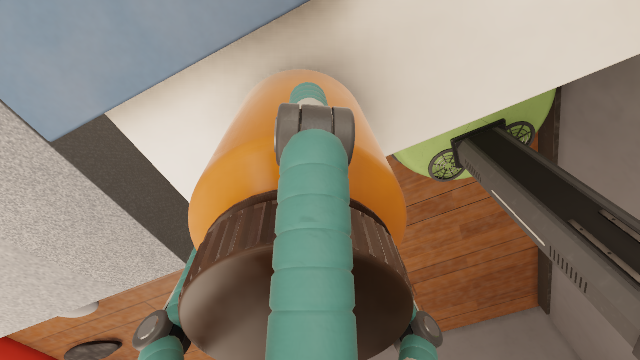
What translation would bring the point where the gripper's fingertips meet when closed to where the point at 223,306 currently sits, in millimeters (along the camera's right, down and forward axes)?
(-17, 22, -54)

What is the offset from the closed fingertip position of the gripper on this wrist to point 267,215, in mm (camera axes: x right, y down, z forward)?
(-5, -3, -56)

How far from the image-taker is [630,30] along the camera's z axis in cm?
19.0

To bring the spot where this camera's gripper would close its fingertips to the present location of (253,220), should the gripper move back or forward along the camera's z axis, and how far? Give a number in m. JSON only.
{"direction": "back", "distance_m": 0.055}

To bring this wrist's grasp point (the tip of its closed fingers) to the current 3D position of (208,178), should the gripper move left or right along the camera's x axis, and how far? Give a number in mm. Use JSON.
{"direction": "left", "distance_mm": 29}

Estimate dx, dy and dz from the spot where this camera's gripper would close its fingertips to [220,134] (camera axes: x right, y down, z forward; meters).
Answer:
(-0.069, -0.049, 0.087)

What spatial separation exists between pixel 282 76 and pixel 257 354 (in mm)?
136

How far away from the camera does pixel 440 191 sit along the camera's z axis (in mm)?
1348

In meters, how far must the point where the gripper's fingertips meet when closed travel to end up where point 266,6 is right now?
0.11

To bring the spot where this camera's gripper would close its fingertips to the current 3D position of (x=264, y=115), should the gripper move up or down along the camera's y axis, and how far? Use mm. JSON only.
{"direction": "up", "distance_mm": 39}

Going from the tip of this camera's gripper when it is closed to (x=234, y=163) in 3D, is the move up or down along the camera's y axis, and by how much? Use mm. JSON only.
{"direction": "up", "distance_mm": 18}

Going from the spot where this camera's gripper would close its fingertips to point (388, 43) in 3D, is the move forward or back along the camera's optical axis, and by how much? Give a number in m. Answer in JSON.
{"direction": "forward", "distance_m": 0.057}

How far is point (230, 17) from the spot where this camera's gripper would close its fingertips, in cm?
11.0

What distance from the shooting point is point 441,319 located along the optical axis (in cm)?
201.5

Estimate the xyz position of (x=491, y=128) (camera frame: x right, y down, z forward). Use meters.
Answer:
(0.549, -0.165, 0.884)

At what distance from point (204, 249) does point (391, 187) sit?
0.213 feet

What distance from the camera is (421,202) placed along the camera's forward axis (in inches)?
54.36

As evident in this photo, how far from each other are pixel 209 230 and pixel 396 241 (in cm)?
7.1

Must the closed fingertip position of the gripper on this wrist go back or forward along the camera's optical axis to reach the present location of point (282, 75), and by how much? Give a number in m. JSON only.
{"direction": "forward", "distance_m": 0.031}

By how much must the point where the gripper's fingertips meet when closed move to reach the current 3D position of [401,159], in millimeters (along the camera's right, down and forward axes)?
(300, -86, 856)
